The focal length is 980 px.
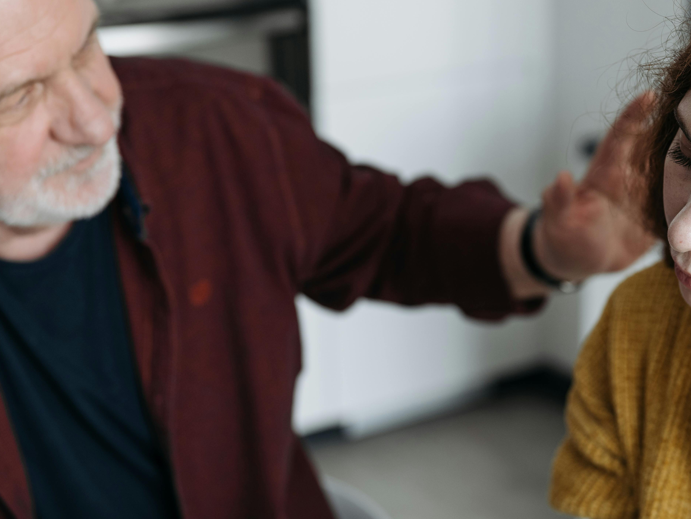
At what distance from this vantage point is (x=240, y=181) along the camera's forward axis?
4.09 ft

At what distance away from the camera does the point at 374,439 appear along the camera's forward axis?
268 centimetres

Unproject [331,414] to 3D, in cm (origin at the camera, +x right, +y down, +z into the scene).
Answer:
(-4, 41, 258)

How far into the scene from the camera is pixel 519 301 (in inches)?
48.4

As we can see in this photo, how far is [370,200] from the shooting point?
1298 millimetres

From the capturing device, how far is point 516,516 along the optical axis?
2294 millimetres

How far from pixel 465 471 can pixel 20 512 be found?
153 cm

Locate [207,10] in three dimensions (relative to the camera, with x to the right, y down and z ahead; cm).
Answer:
(-31, -55, 216)

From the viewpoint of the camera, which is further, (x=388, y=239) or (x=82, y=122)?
(x=388, y=239)

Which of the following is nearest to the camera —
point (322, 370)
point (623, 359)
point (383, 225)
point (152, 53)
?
point (623, 359)

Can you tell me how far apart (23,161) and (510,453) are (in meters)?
1.80

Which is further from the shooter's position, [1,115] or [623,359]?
[1,115]

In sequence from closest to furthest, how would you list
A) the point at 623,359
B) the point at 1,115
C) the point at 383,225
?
the point at 623,359 → the point at 1,115 → the point at 383,225

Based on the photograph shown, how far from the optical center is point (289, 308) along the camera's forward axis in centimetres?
127

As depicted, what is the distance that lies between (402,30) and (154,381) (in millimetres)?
1451

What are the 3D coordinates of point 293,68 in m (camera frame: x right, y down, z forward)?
(-0.12, -0.45, 2.30)

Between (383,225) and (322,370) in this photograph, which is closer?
(383,225)

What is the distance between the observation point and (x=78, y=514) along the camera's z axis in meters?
1.23

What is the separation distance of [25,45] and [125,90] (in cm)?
24

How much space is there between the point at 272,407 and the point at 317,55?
1.26 metres

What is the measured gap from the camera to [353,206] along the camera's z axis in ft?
4.25

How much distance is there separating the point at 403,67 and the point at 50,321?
1.42m

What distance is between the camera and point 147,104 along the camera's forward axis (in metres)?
1.24
